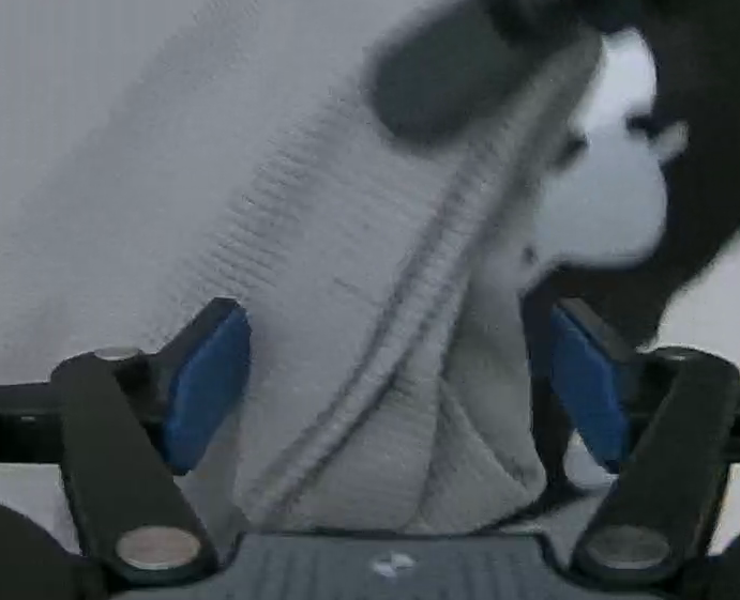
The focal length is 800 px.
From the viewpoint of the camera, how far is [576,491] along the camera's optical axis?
186mm

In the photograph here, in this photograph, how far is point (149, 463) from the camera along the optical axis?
8.1 cm

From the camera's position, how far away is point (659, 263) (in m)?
0.222

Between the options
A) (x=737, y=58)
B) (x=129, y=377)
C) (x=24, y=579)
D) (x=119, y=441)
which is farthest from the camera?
(x=737, y=58)

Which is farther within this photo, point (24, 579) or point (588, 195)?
point (588, 195)

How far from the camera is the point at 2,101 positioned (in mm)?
238

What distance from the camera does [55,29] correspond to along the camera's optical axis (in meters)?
0.254

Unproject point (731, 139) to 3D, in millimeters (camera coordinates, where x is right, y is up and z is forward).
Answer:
(121, 50, 244)

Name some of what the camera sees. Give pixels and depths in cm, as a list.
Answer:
- cloth [3, 111]: 23.6 cm

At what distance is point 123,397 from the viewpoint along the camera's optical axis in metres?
0.094

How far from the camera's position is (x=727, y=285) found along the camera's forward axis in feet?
0.718

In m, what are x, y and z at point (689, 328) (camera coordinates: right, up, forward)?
(0.088, -0.011, 0.213)

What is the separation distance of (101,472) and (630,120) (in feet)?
0.711

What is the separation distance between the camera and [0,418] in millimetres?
89

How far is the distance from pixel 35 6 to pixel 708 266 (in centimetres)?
24.5

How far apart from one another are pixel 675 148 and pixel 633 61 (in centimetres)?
4.0

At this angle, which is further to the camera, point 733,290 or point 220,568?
point 733,290

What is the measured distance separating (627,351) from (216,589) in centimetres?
7.5
